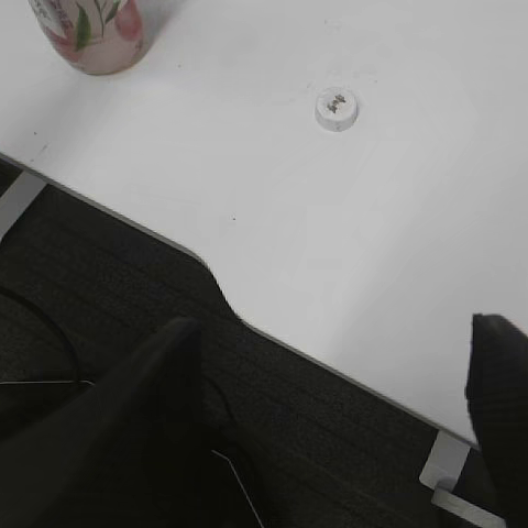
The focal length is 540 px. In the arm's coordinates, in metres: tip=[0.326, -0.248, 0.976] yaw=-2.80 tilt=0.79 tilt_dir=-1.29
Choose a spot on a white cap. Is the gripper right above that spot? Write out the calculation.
White cap: at (336, 107)
Going straight down, the gripper lands at: (299, 441)
Gap right in the picture ~ 0.015 m
Gap up in the picture ~ 0.207 m
Picture right, in the arm's axes = (cos(yaw), sin(yaw)) = (cos(-2.80), sin(-2.80)) = (-0.942, -0.335)
Picture up, in the arm's axes = (-sin(yaw), cos(yaw)) = (0.335, -0.942)
Move = gap right * picture right + gap up * picture up = 0.015 * (-0.942, -0.335) + 0.207 * (0.335, -0.942) = (0.055, -0.200) m
New position = tip + move = (0.326, -0.248) + (0.055, -0.200) = (0.381, -0.448) m
Distance to move = sqrt(0.055**2 + (-0.200)**2) = 0.207 m
Lined up (within 0.02 m)? 0.207 >= 0.02, so no
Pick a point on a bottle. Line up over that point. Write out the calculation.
Bottle: at (96, 33)
Going straight down, the gripper lands at: (299, 441)
Gap right in the picture ~ -0.145 m
Gap up in the picture ~ 0.240 m
Picture right, in the arm's axes = (cos(yaw), sin(yaw)) = (cos(-2.80), sin(-2.80)) = (-0.942, -0.335)
Picture up, in the arm's axes = (-sin(yaw), cos(yaw)) = (0.335, -0.942)
Move = gap right * picture right + gap up * picture up = -0.145 * (-0.942, -0.335) + 0.240 * (0.335, -0.942) = (0.217, -0.178) m
New position = tip + move = (0.326, -0.248) + (0.217, -0.178) = (0.543, -0.426) m
Distance to move = sqrt(0.217**2 + (-0.178)**2) = 0.281 m
Lined up before the move (within 0.02 m)? 0.281 >= 0.02, so no
